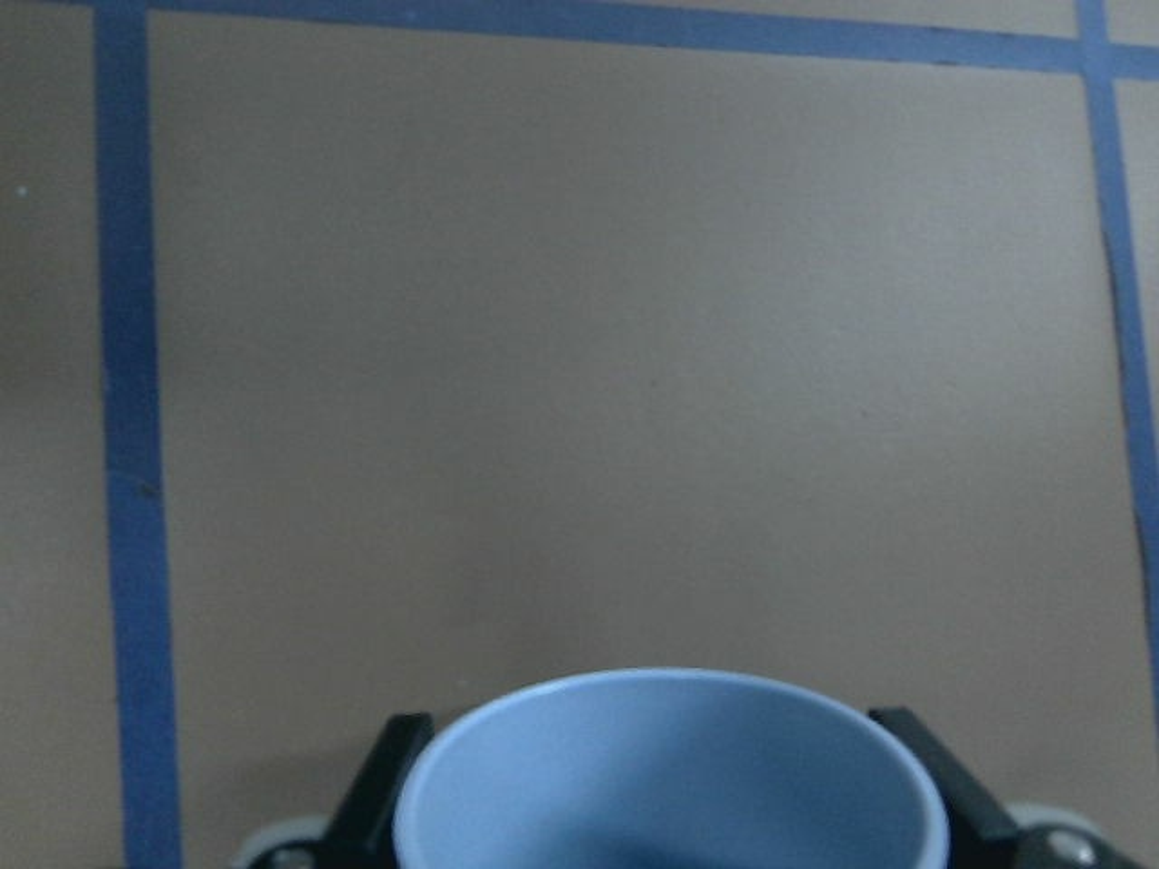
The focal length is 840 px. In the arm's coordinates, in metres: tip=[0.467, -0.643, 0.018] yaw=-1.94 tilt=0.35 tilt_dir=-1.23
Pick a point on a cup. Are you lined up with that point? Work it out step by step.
Cup: pixel (618, 768)
Where the gripper would land: (644, 738)
Offset right in the picture: about -0.005 m
Offset up in the picture: about -0.005 m
Picture right, in the arm's axes = (cos(yaw), sin(yaw)) = (cos(-1.94), sin(-1.94)) = (-0.361, -0.933)
Picture up, in the arm's axes = (-sin(yaw), cos(yaw)) = (0.933, -0.361)
Move = offset right * picture right + offset up * picture up = -0.005 * (-0.361, -0.933) + (-0.005) * (0.933, -0.361) = (-0.003, 0.006) m
Target = tip + move = (0.467, -0.643) + (-0.003, 0.006) = (0.464, -0.637) m
Distance to move = sqrt((-0.003)^2 + 0.006^2) = 0.007 m
Lined up (within 0.02 m)? 0.007 < 0.02, so yes
